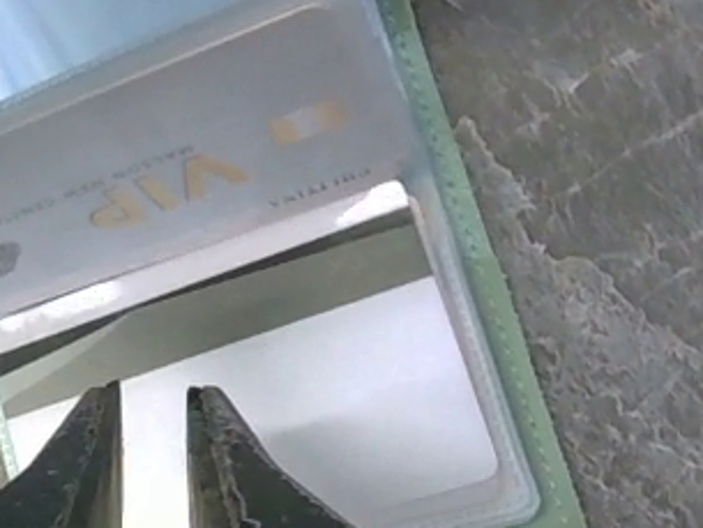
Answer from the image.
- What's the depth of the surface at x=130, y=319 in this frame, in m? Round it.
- 0.18 metres
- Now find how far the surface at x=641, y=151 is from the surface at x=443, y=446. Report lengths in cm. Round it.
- 6 centimetres
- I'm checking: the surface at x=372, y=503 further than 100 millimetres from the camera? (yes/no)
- Yes
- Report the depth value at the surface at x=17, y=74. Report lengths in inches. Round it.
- 8 inches
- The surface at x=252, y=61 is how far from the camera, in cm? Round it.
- 13 centimetres
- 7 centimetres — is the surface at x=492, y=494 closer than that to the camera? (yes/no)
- No
